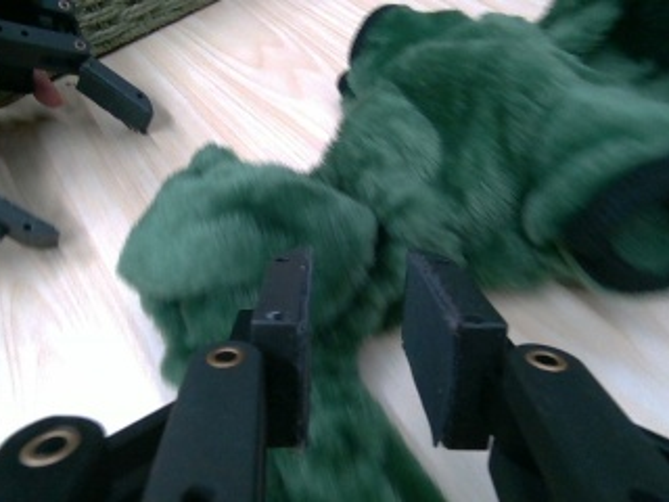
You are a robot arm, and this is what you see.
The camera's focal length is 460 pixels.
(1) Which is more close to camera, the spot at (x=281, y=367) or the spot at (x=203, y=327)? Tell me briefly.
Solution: The spot at (x=281, y=367), by the look of it.
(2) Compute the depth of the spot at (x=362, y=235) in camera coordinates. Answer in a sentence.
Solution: It's about 0.139 m away.
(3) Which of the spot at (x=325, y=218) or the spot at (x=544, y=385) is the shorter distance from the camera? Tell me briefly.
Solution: Going with the spot at (x=544, y=385).
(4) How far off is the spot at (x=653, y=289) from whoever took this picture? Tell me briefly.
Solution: Around 0.140 m.
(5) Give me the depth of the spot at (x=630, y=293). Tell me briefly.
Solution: 0.142 m from the camera.
